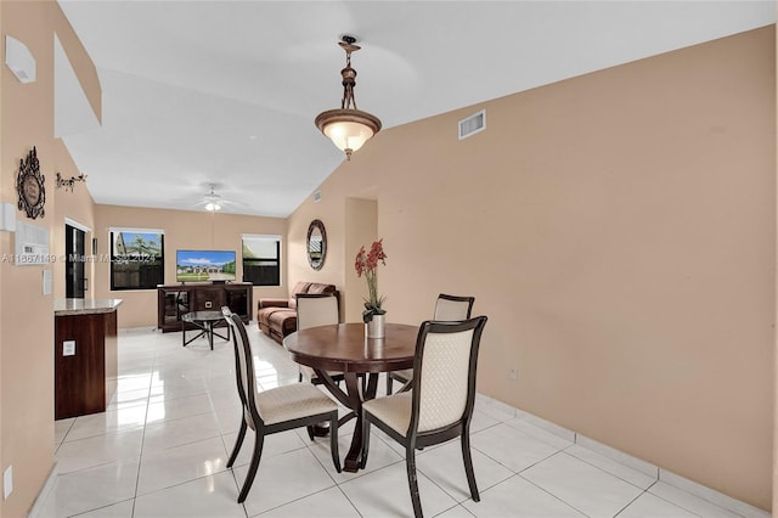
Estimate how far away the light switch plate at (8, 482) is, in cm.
148.1
